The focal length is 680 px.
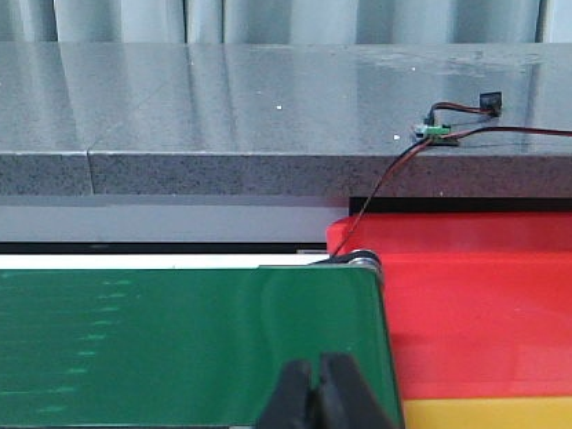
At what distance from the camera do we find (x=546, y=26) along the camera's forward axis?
1132 mm

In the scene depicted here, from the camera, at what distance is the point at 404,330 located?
1.569 ft

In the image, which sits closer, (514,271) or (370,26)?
(514,271)

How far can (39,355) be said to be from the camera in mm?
347

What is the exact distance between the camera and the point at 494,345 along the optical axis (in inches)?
18.02

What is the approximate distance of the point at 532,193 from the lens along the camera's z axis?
0.562m

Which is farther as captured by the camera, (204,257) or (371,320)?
(204,257)

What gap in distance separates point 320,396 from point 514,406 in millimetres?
299

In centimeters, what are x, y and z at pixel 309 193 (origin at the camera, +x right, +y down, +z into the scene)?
(2.0, -1.8, 57.8)

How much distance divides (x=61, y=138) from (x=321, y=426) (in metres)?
0.568

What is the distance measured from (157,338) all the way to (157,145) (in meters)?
0.267

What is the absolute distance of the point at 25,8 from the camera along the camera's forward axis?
3.780ft

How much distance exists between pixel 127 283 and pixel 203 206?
193 mm

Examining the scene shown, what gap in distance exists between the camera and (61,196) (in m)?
0.595

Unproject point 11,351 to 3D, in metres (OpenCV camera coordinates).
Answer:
(-0.139, 0.069, 0.350)

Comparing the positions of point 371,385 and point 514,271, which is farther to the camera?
point 514,271

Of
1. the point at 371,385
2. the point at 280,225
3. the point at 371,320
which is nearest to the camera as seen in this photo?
the point at 371,385

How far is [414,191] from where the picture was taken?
56.9 centimetres

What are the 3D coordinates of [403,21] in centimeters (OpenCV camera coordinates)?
(20.3, -33.3, 117.6)

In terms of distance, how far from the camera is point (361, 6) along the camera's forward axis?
45.07 inches

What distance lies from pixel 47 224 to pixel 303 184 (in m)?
0.234

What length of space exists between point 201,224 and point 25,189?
5.91 inches

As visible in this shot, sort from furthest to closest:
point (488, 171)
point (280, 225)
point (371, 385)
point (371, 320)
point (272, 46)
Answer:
point (272, 46) > point (280, 225) > point (488, 171) > point (371, 320) > point (371, 385)
